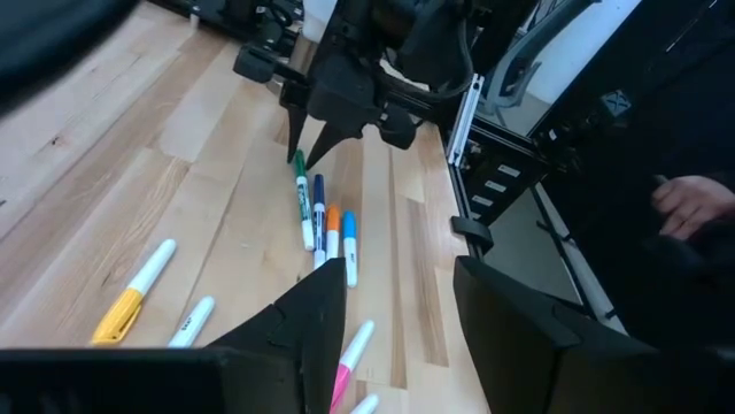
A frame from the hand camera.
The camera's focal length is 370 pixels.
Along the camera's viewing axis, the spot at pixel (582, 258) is 2259 millimetres out.
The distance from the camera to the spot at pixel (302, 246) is 345 millimetres.
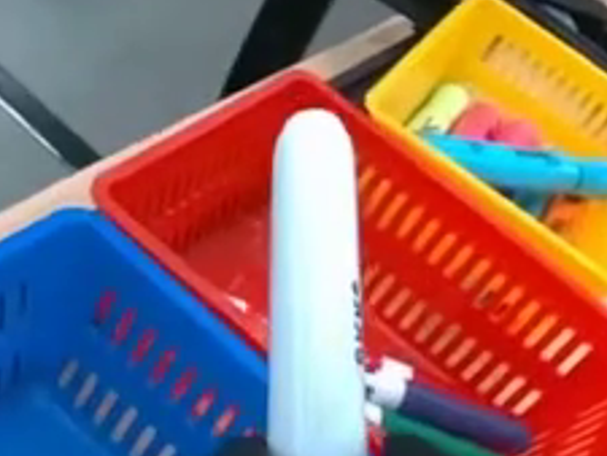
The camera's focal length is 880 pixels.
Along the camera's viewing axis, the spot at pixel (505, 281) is 293 millimetres out.
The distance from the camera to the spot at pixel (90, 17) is 1866 millimetres.
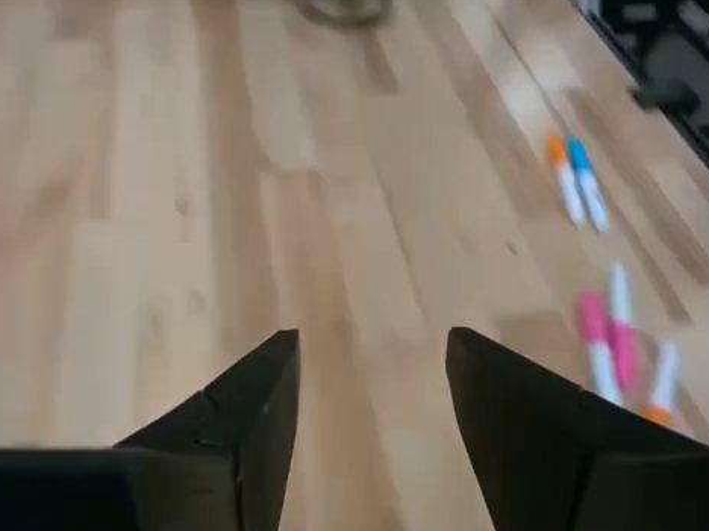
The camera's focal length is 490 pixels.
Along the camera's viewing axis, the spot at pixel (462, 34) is 491 millimetres out.
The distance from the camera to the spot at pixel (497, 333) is 311 millimetres.
